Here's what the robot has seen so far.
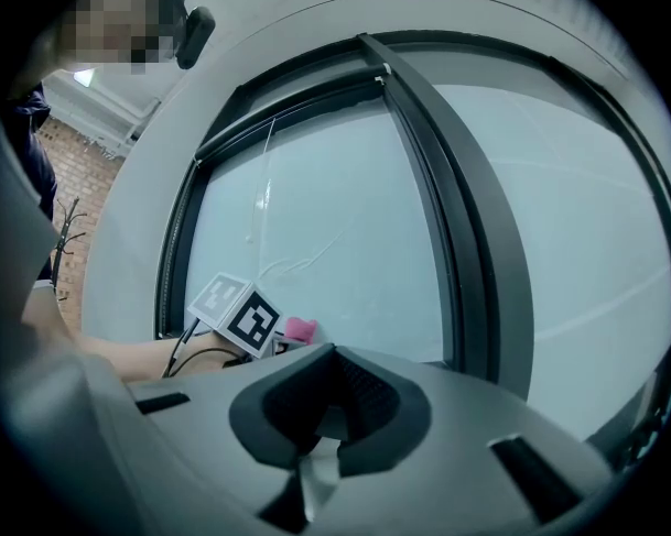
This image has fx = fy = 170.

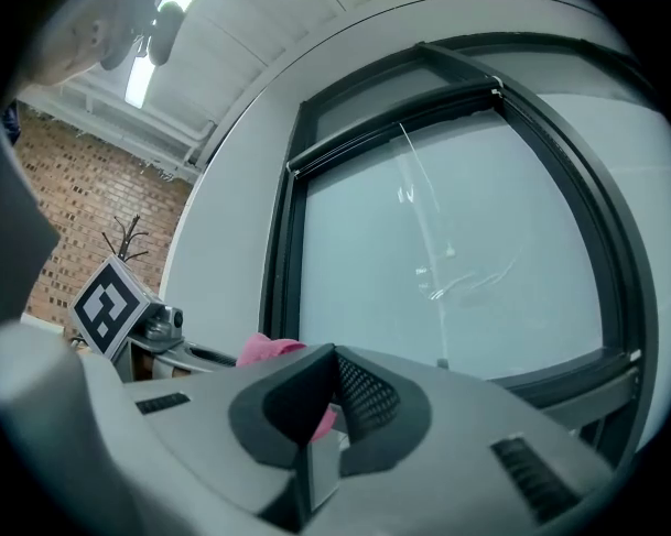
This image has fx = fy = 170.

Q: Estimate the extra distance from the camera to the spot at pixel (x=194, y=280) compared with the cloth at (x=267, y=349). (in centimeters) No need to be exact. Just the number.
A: 19
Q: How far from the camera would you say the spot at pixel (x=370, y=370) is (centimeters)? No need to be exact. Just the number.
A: 7
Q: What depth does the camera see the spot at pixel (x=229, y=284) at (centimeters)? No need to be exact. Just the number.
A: 40
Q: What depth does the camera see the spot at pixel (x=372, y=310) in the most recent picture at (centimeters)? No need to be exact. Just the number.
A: 38
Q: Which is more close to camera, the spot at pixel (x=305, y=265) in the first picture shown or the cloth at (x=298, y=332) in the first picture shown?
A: cloth at (x=298, y=332) in the first picture shown
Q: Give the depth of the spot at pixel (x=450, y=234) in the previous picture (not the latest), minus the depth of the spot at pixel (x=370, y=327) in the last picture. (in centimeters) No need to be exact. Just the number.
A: -16
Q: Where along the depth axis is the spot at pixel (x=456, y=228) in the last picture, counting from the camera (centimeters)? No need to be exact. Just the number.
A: 32
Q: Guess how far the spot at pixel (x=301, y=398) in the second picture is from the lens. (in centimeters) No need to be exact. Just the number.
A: 7
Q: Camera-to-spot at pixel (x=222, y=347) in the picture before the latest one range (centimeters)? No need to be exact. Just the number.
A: 17
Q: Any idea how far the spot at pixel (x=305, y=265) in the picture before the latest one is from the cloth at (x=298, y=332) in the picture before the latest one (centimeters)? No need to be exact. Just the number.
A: 14
